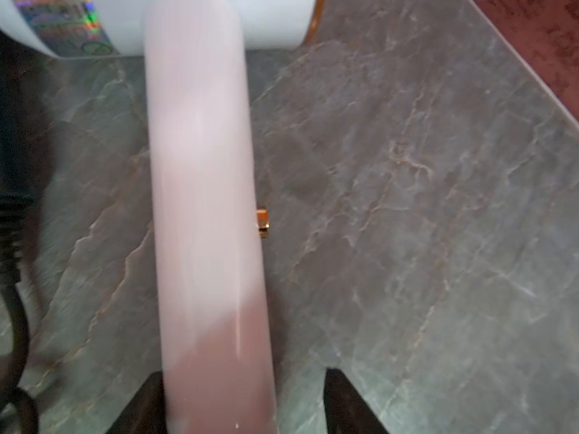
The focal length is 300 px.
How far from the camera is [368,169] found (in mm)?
144

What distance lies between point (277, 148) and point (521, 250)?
0.388ft

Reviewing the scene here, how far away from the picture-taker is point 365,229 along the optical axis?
139mm

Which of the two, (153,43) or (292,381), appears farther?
(292,381)

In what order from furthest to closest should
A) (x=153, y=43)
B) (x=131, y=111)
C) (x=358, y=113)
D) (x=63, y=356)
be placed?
(x=358, y=113) → (x=131, y=111) → (x=63, y=356) → (x=153, y=43)

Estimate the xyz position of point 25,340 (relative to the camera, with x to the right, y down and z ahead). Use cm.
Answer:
(-9.8, 4.3, 9.7)

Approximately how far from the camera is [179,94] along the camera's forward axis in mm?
85

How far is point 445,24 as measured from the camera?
6.47 inches

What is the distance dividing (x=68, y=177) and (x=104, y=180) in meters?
0.015

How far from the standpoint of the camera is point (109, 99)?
0.412ft

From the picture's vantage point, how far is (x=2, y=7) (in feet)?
0.254

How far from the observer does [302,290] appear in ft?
0.425

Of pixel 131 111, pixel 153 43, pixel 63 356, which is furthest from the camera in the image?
pixel 131 111

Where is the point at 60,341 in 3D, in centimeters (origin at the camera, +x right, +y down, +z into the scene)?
(-9.2, 4.7, 10.7)

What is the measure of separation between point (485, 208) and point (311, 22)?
0.364 ft

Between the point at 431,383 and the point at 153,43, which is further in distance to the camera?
the point at 431,383

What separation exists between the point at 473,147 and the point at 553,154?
0.039 m

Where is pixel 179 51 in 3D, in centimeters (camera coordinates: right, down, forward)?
(-3.3, -4.6, 8.5)

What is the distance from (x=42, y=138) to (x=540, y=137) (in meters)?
0.232

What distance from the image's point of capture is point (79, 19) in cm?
8.6

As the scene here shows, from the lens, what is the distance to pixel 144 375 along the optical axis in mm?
111

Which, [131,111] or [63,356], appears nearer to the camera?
[63,356]

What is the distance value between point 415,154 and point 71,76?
6.39 inches
